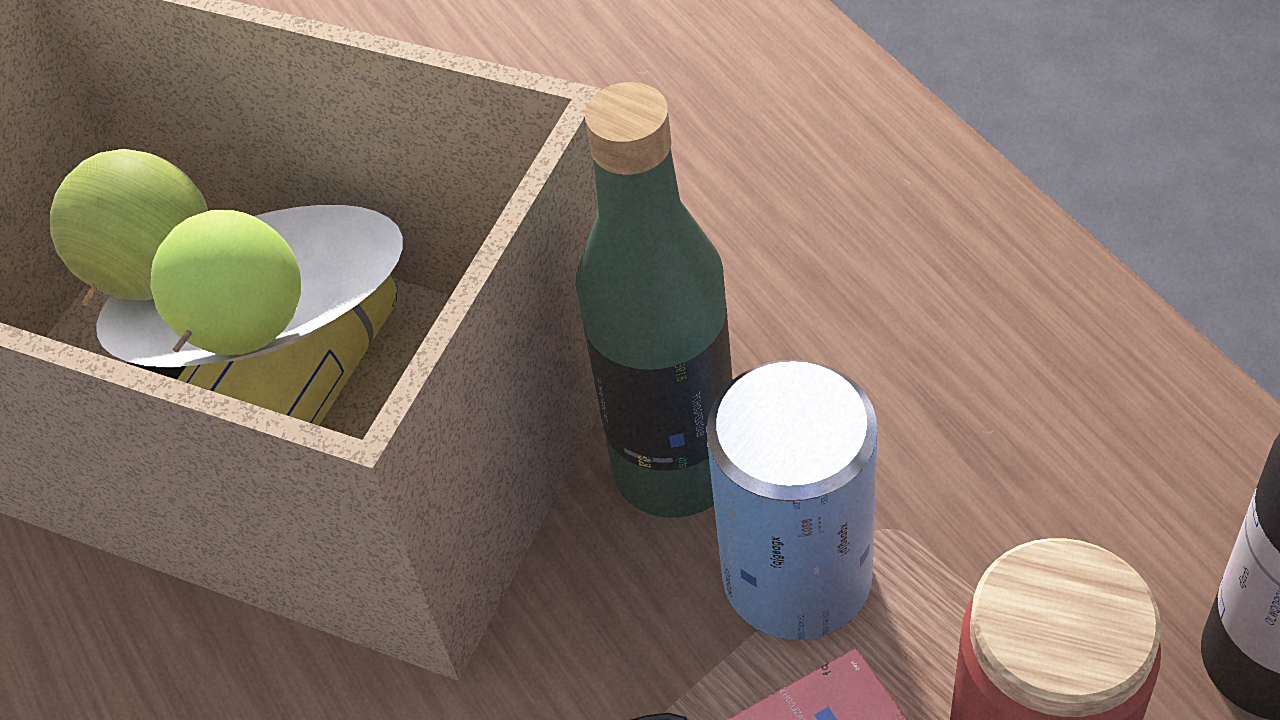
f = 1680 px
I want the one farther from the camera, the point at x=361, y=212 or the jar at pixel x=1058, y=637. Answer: the point at x=361, y=212
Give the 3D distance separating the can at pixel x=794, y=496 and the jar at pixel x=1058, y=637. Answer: roughly 4.4 in
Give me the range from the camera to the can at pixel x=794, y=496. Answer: roughly 24.8 in
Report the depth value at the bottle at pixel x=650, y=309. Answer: roughly 25.7 in
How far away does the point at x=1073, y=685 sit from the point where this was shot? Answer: roughly 22.0 in
